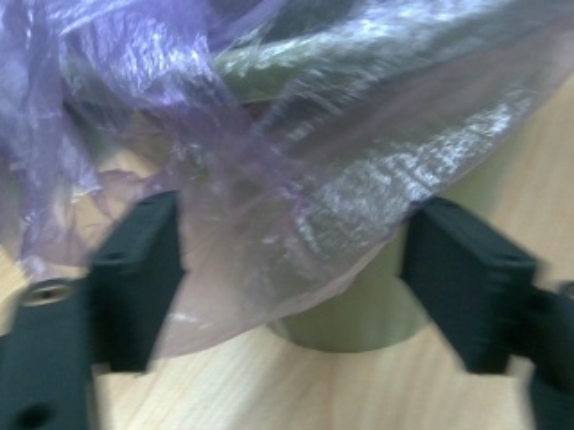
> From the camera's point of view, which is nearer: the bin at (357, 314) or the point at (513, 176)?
The bin at (357, 314)
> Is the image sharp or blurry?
Somewhat blurry
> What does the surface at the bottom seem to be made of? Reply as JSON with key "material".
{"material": "wood"}
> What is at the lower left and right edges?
They are the dark fingers of a gripper.
